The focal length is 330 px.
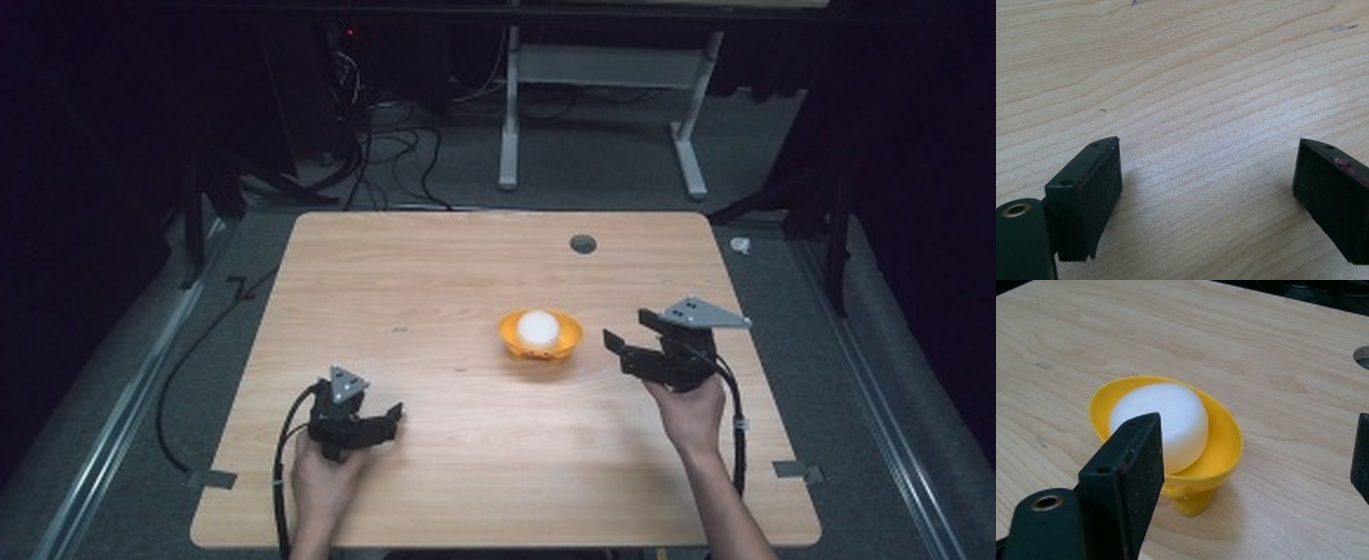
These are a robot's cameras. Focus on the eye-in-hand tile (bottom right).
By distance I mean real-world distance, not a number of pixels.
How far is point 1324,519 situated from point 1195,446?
102 millimetres

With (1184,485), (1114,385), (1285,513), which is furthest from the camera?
(1114,385)

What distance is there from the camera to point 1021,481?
285 mm

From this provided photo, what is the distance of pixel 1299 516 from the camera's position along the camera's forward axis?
0.221 metres

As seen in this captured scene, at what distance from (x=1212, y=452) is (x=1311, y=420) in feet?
0.361

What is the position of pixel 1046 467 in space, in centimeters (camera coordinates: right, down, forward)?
(-11.0, 3.9, 29.1)

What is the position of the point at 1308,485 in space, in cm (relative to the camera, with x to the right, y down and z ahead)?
(9.4, 4.9, 23.6)

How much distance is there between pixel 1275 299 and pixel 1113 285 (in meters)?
0.256

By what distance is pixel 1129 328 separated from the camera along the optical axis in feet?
1.449

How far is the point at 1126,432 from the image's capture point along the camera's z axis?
3.64 inches

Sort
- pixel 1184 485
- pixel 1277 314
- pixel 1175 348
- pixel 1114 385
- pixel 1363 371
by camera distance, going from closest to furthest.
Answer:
pixel 1184 485 < pixel 1114 385 < pixel 1363 371 < pixel 1175 348 < pixel 1277 314

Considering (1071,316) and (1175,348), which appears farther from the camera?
(1071,316)

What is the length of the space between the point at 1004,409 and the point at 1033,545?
1.095ft

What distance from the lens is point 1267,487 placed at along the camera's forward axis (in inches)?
9.51

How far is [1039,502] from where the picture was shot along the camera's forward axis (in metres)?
0.071

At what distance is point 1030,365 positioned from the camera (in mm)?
409

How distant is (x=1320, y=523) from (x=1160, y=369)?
0.230 meters

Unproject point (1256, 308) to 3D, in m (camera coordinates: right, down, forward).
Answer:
(0.100, -0.150, 0.439)

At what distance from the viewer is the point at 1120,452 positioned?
0.267 ft

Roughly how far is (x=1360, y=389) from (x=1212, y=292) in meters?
0.273

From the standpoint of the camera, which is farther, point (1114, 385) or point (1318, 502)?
point (1114, 385)

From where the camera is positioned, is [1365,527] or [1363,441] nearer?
[1363,441]

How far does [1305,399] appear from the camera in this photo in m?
0.302
